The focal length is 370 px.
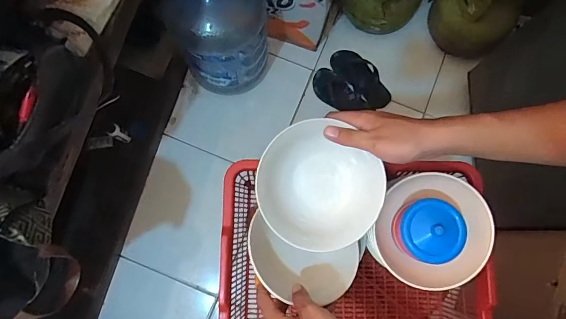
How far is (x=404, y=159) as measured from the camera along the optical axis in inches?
16.21

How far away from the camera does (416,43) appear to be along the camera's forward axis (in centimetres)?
127.9

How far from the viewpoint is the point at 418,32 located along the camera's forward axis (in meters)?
1.283

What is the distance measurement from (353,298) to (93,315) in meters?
0.823

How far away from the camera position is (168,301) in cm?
113.8

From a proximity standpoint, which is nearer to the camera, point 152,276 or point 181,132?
point 152,276

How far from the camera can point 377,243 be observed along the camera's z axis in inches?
19.57

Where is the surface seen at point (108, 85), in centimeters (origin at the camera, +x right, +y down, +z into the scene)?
(-39.1, -16.4, 82.6)

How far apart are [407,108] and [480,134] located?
0.900 metres

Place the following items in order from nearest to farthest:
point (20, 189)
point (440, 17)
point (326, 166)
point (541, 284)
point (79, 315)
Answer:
point (326, 166) → point (20, 189) → point (541, 284) → point (79, 315) → point (440, 17)

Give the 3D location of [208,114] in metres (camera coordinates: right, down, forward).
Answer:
(-0.258, -0.156, 1.290)

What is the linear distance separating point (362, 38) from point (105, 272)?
1117 mm

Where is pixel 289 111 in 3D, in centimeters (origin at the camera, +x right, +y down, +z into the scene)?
(2.4, -17.2, 133.0)

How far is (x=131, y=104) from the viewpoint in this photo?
1172mm

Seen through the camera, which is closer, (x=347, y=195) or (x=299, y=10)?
(x=347, y=195)

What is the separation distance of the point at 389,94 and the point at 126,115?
862mm

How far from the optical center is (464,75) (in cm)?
123.5

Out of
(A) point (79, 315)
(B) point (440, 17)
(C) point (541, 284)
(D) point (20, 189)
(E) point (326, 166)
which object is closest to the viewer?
(E) point (326, 166)

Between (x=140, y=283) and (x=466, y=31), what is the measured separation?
1.270m

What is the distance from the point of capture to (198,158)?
1.201m

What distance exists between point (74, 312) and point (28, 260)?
1.911 ft

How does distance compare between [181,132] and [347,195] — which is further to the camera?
[181,132]

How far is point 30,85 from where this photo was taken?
2.001 feet
